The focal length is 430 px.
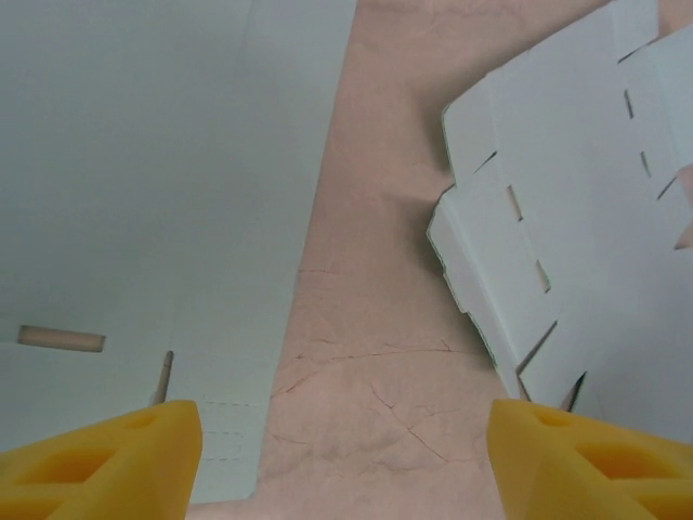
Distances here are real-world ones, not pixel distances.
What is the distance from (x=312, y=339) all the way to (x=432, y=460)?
85 mm

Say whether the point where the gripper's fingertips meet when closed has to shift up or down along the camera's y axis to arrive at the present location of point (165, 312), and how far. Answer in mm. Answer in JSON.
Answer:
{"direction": "up", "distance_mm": 19}

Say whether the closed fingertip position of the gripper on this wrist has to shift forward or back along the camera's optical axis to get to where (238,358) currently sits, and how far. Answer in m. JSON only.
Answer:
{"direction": "forward", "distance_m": 0.050}

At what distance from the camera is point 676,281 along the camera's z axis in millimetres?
322

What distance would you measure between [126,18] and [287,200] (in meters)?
0.073

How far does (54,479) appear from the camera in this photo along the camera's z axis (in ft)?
0.227

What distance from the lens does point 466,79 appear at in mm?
203

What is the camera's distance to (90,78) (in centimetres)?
12.1

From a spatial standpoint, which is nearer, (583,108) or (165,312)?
(165,312)

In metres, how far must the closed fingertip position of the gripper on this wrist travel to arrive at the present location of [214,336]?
0.063

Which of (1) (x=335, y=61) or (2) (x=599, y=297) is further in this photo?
(2) (x=599, y=297)

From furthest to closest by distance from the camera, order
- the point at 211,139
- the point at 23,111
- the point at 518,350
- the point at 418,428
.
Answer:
the point at 518,350
the point at 418,428
the point at 211,139
the point at 23,111

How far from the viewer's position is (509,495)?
3.30 inches

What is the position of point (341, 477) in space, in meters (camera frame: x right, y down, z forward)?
(0.000, 0.084, 0.164)

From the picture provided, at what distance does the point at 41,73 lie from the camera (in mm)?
115

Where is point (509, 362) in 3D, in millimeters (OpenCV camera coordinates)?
(86, 51, 215)

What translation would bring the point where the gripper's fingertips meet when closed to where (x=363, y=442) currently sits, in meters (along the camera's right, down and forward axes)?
(0.008, 0.037, 0.077)

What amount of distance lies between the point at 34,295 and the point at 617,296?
1.023ft

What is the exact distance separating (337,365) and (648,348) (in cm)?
25.9

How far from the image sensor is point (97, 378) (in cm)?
12.0

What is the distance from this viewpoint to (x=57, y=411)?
115mm

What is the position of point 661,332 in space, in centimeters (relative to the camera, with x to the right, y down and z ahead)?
(23.6, 5.2, 30.9)

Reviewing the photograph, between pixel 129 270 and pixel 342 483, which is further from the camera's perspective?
pixel 342 483

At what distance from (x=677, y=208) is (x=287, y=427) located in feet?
1.131

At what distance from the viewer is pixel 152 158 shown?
129 mm

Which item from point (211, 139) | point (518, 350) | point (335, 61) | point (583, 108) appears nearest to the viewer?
point (211, 139)

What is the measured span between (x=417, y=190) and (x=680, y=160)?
0.918ft
